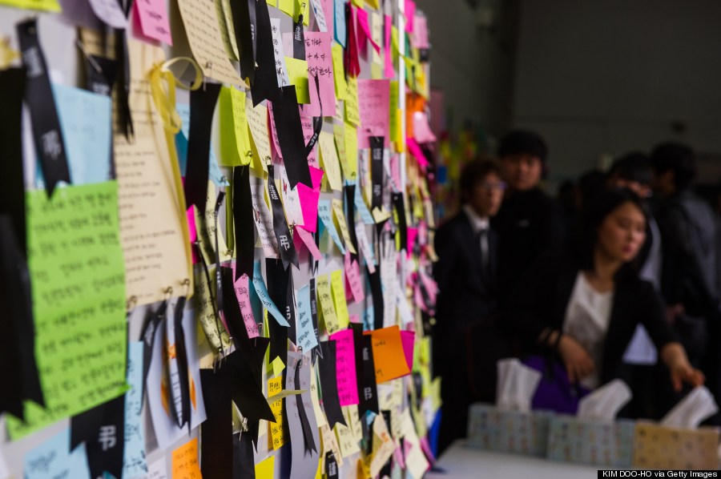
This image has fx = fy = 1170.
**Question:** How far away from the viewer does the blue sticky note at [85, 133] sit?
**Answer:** About 79.5 cm.

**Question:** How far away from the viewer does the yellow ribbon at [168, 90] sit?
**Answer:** About 88.8 cm.

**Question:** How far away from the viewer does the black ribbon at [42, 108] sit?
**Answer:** About 75.3 cm.

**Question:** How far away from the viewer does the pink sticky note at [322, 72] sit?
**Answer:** About 123.7 cm.

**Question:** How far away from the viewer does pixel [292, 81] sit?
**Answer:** About 114.6 cm.

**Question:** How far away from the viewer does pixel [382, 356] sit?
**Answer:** About 147.4 cm.

